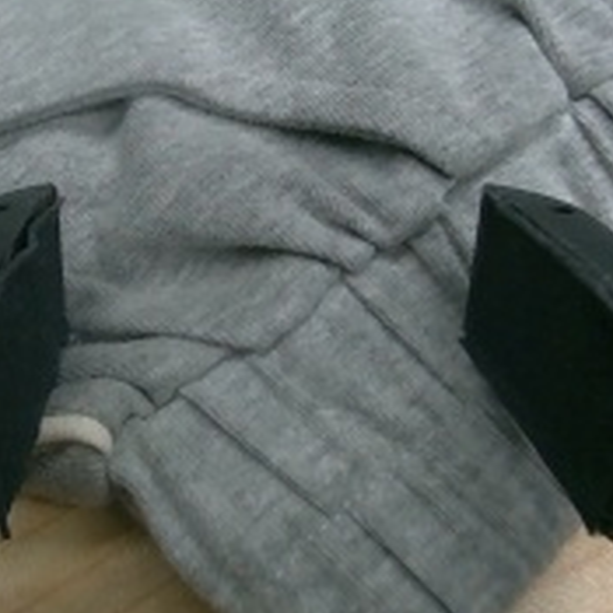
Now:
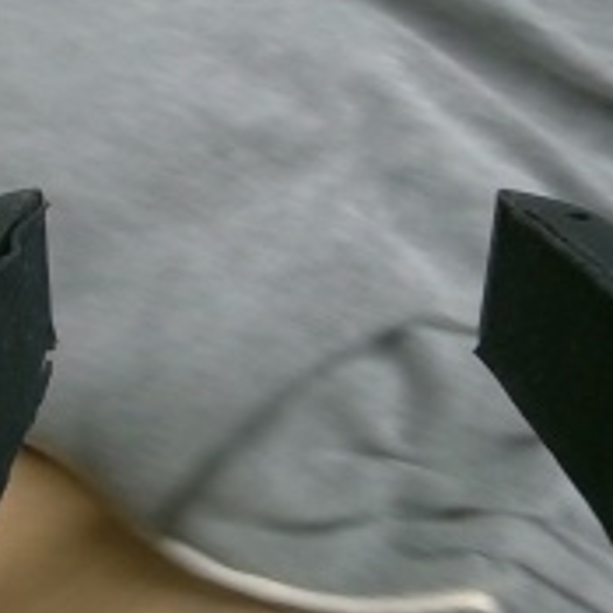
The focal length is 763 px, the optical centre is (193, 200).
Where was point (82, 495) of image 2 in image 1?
out of view
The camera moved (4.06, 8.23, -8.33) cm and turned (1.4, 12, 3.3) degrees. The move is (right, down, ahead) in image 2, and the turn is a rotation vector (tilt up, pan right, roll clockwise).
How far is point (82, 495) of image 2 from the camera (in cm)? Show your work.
Match in image 1: out of view, so can't triangulate
Estimated depth ≈ 13.5 cm
